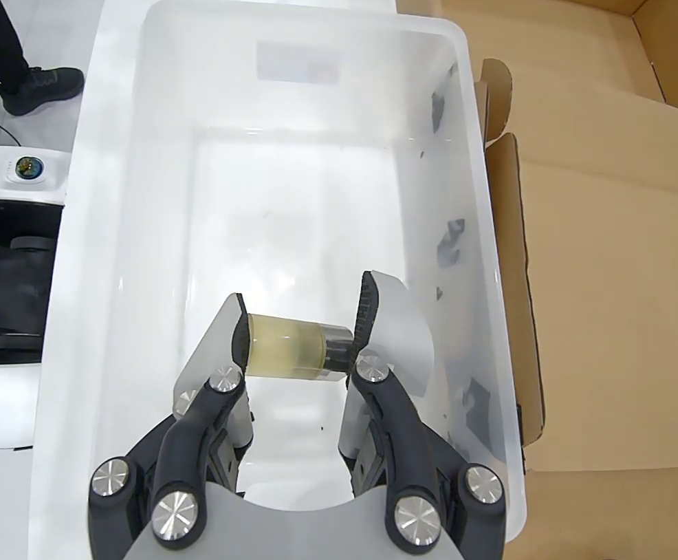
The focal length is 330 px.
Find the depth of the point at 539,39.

37.5 centimeters.

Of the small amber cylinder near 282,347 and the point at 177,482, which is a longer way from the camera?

The small amber cylinder near 282,347, it's more distant.

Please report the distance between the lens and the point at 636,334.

Maybe 23.1 centimeters.

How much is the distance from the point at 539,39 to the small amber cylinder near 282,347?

Around 45.1 centimeters, point to point.

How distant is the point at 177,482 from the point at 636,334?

~28.9 centimeters

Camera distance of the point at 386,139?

Around 30.4 centimeters.

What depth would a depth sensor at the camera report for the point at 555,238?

Close to 24.2 centimeters.

